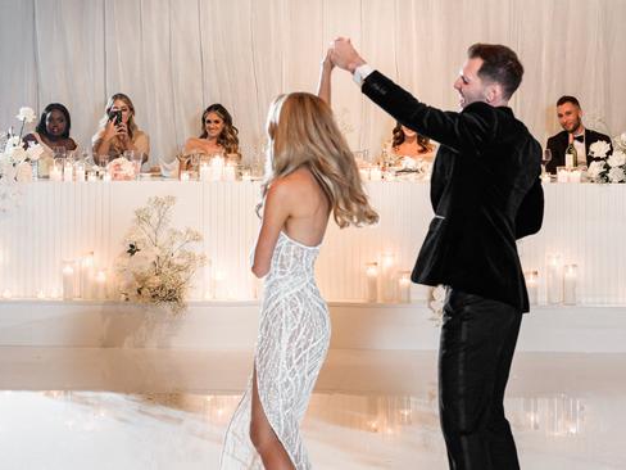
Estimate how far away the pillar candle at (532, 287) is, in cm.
685.2
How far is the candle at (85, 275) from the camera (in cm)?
695.3
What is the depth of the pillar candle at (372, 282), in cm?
684.0
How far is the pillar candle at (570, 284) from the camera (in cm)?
682.0
